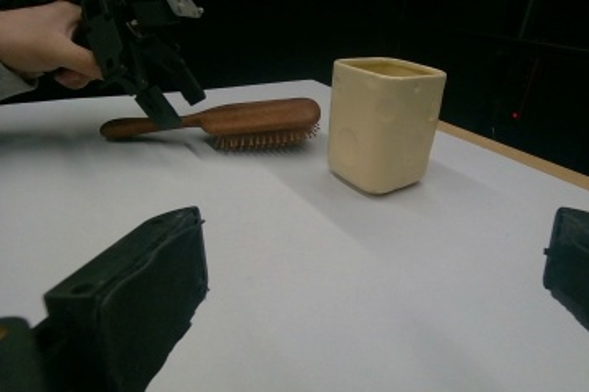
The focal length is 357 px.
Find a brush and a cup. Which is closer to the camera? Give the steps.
Brush: pixel (253, 116), depth ≈ 38.4 cm
Cup: pixel (383, 123), depth ≈ 29.2 cm
Depths: 29.2 < 38.4
Answer: cup
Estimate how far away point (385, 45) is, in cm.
152.4
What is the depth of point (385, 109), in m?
0.287
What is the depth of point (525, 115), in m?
1.890
